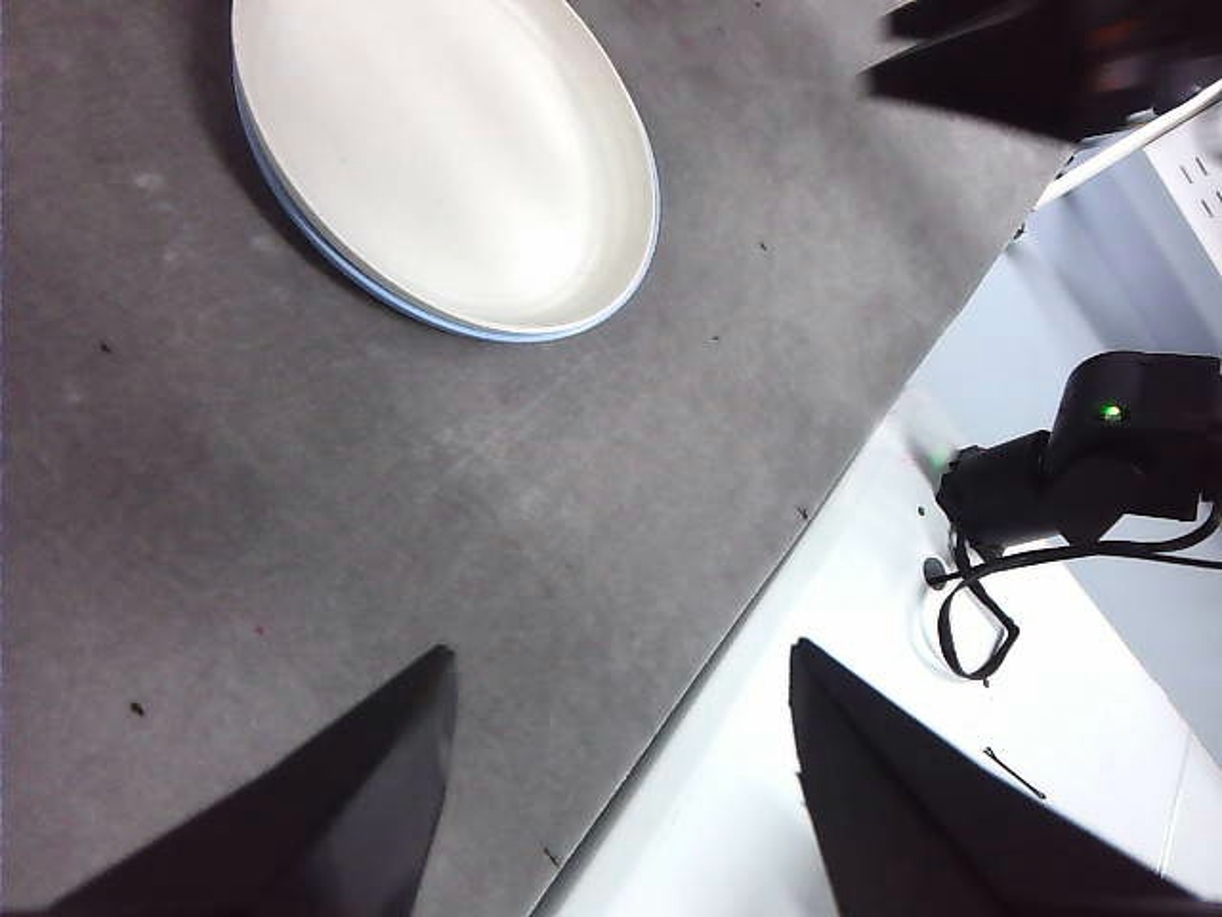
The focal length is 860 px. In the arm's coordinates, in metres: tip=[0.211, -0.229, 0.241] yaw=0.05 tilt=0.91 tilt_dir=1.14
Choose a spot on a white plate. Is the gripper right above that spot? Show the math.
White plate: at (455, 144)
Going straight down, the gripper lands at: (305, 776)
Error right in the picture: about 0.024 m
Error up in the picture: about 0.273 m
Picture right, in the arm's axes = (cos(yaw), sin(yaw)) = (cos(0.05), sin(0.05)) = (0.999, 0.050)
Picture up, in the arm's axes = (-sin(yaw), cos(yaw)) = (-0.050, 0.999)
Move = error right * picture right + error up * picture up = 0.024 * (0.999, 0.050) + 0.273 * (-0.050, 0.999) = (0.010, 0.274) m
Target = tip + move = (0.211, -0.229) + (0.010, 0.274) = (0.221, 0.045) m
Distance to move = sqrt(0.010^2 + 0.274^2) = 0.274 m
Lined up (within 0.02 m)? 0.274 >= 0.02, so no
